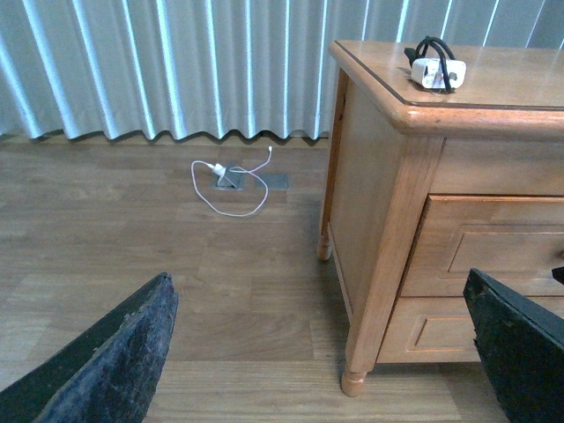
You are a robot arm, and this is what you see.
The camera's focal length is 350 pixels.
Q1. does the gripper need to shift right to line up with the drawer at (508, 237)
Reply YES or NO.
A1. YES

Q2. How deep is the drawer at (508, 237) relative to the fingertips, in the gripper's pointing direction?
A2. around 25.5 cm

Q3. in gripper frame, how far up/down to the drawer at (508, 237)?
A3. down 15.0 cm

